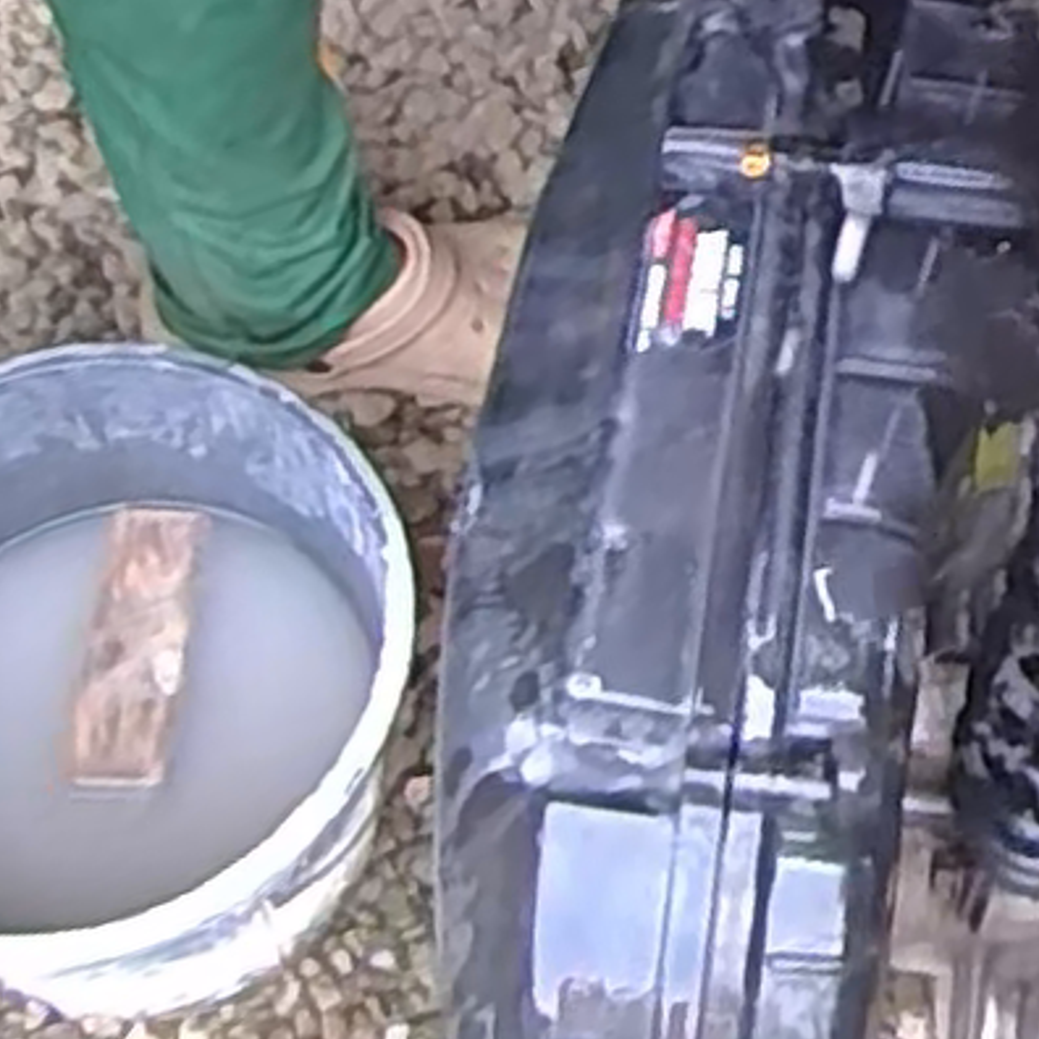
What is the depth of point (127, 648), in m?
0.81
